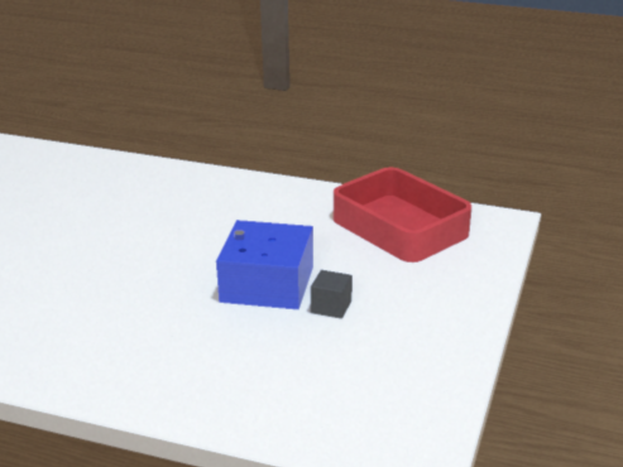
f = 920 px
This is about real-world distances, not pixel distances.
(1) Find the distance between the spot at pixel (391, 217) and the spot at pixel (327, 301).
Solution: 26.0 centimetres.
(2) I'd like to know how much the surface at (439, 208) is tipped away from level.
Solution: 89 deg.
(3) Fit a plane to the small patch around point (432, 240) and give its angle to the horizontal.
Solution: 90 deg.
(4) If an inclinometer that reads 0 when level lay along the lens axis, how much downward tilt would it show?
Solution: 30 deg.
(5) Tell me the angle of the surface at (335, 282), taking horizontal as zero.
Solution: 0 deg.
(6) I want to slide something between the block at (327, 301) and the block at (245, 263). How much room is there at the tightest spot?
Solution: 1.6 centimetres.
